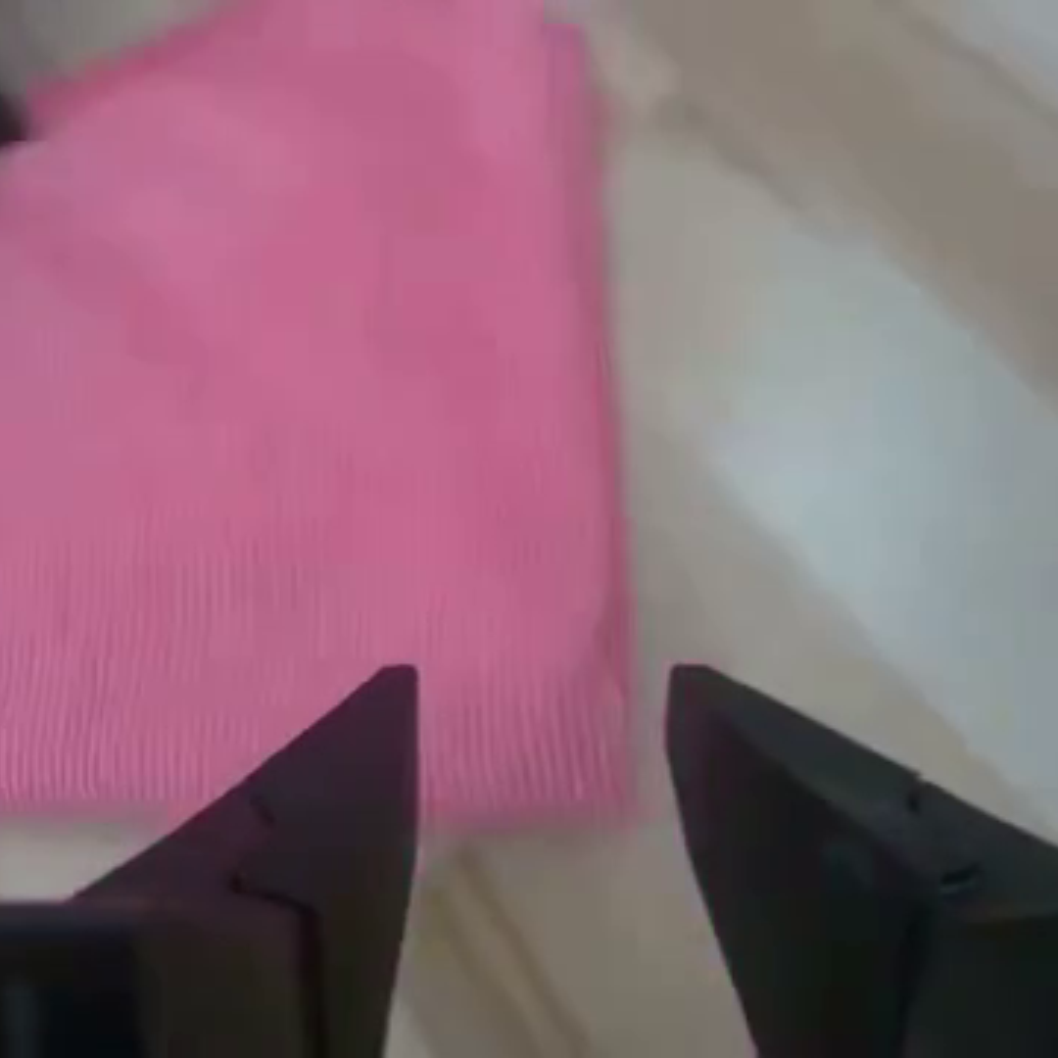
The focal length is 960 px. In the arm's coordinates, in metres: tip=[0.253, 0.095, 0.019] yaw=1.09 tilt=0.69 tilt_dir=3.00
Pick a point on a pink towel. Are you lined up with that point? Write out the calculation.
Pink towel: at (210, 474)
Where the gripper would land if lowered vertically: (588, 726)
Gap right in the image ≈ -0.067 m
Gap up in the image ≈ 0.046 m
Image right, in the arm's axes = (cos(yaw), sin(yaw)) = (cos(1.09), sin(1.09)) = (0.462, 0.887)
Image up, in the arm's axes = (-sin(yaw), cos(yaw)) = (-0.887, 0.462)
Move = gap right × image right + gap up × image up = -0.067 × (0.462, 0.887) + 0.046 × (-0.887, 0.462) = (-0.072, -0.038) m
Target = tip + move = (0.253, 0.095) + (-0.072, -0.038) = (0.181, 0.057) m
Length of the move = √((-0.072)² + (-0.038)²) = 0.081 m
Lined up (within 0.02 m)? 0.081 ≥ 0.02, so no
